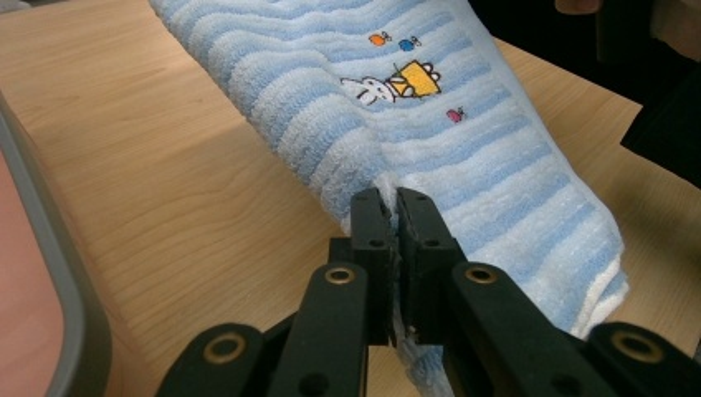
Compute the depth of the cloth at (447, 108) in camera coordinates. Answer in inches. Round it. 7 inches
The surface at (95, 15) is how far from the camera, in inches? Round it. 15 inches
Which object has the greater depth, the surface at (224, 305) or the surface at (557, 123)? The surface at (557, 123)
